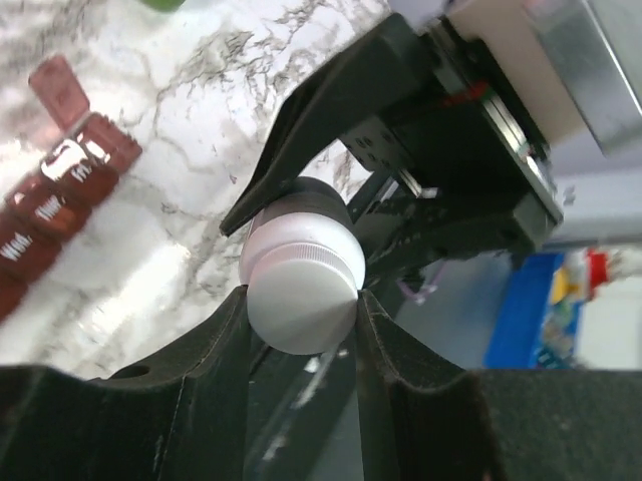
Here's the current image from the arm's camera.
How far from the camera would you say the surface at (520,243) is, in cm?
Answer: In camera coordinates, the surface at (520,243) has a depth of 14.5 centimeters.
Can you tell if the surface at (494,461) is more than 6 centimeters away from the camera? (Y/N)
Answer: N
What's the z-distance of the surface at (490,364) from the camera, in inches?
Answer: The camera is separated from the surface at (490,364) by 26.9 inches.
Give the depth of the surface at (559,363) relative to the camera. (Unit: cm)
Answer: The range from the camera to the surface at (559,363) is 72.5 centimeters.
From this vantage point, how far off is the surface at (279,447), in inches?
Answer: The camera is separated from the surface at (279,447) by 14.3 inches.
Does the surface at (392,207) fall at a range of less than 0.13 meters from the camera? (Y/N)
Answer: N
